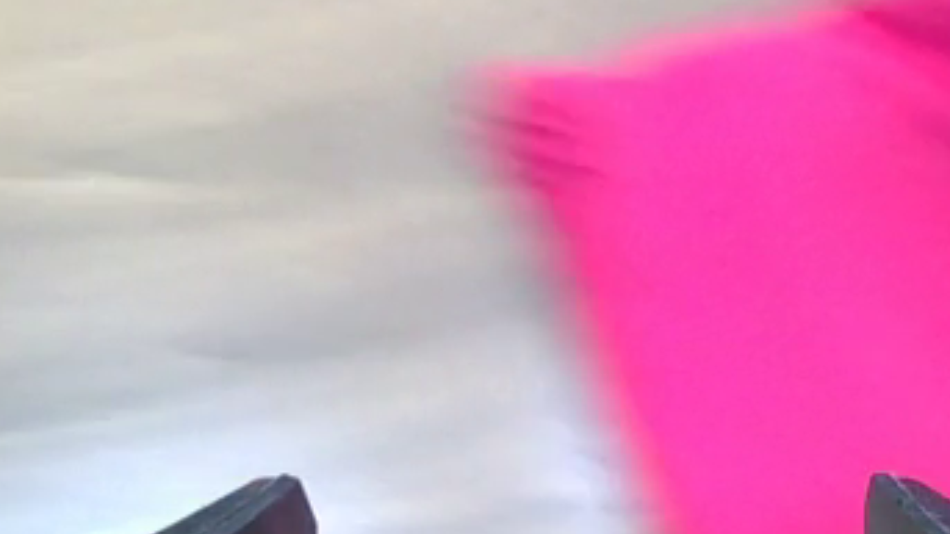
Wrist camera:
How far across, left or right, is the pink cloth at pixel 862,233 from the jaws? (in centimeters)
9.0 centimeters right
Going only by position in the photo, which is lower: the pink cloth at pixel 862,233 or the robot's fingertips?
the robot's fingertips
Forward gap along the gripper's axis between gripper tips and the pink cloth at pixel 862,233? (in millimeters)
203 millimeters
